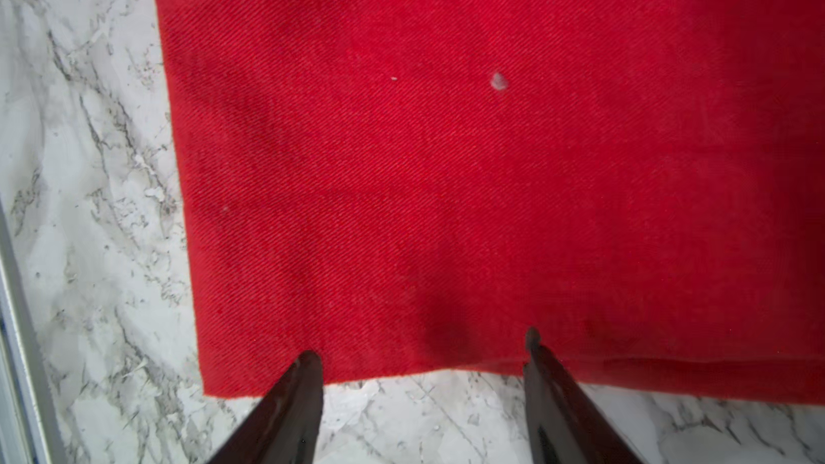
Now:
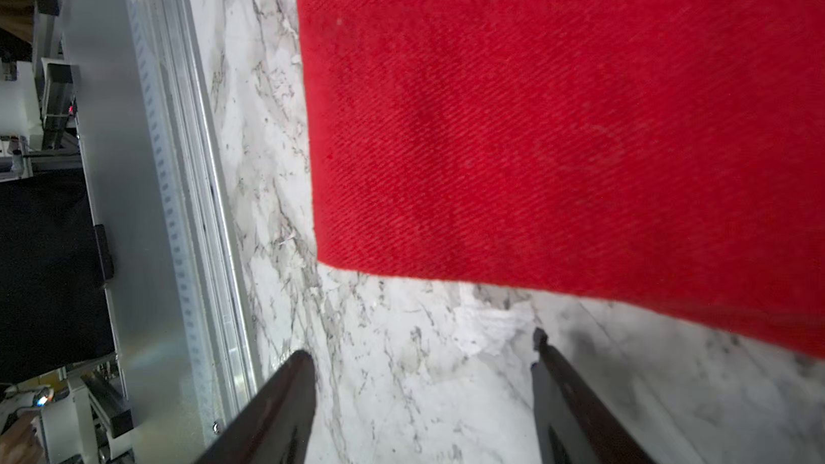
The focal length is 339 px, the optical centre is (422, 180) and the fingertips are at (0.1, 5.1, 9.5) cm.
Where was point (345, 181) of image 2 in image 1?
[235, 328]
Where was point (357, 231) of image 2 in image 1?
[248, 366]
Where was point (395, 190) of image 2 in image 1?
[278, 330]
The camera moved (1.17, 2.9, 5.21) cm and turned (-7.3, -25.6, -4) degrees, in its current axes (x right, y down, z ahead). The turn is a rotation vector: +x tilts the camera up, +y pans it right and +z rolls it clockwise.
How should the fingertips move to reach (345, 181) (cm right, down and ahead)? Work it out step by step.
Match in image 1: (235, 328)
Lens distortion: small, but non-square pixels can throw off triangulation
Depth by eye ~ 9.9 cm
Right of the camera = (x - centre x) * depth / focal length = (345 - 422) * 9.9 / 339 = -2.2 cm
Down from the camera = (y - centre y) * depth / focal length = (181 - 180) * 9.9 / 339 = 0.0 cm
From the fingertips = (right, down, depth) - fingertips = (-2.2, 0.0, 9.9) - (0.1, 5.1, 9.5) = (-2.3, -5.1, 0.4) cm
Is that point where the fingertips would close? no
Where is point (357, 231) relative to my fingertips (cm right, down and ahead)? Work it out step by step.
Match in image 1: (248, 366)
Lens distortion: small, but non-square pixels can throw off triangulation
Depth by eye ~ 9.7 cm
Right of the camera ~ -1.8 cm
Down from the camera ~ 1.3 cm
From the fingertips = (right, down, depth) - fingertips = (-1.8, 1.3, 9.7) - (0.1, 5.1, 9.5) = (-1.9, -3.8, 0.2) cm
Is that point where the fingertips would close? no
